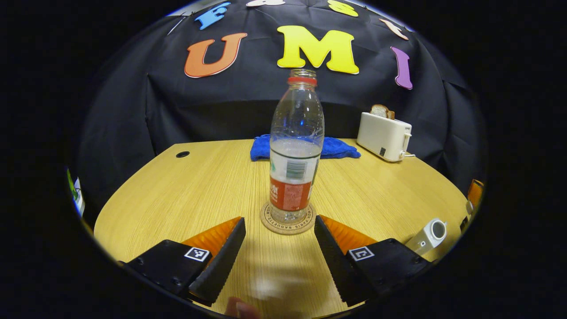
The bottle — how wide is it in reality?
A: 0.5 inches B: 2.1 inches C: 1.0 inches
B

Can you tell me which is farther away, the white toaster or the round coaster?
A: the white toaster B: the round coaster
A

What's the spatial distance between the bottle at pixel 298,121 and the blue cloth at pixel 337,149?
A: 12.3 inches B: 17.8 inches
A

